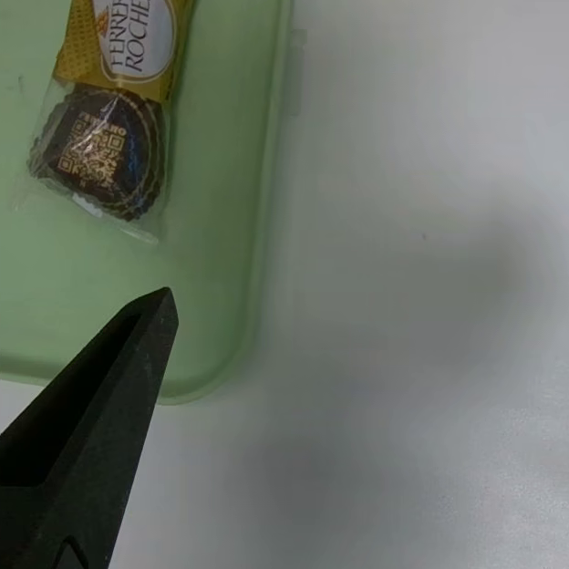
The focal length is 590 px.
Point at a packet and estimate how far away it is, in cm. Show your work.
Location: (98, 158)
Edge pixels: (45, 102), (170, 120)
Apparent size = sqrt((170 - 45)**2 + (120 - 102)**2) = 126 px
Real size ~ 4.4 cm
Distance = focal length * real size / apparent size = 590 * 4.4 / 126 = 20.6 cm
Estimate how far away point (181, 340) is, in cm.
22.7
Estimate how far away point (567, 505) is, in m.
0.212
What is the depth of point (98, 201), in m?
0.202
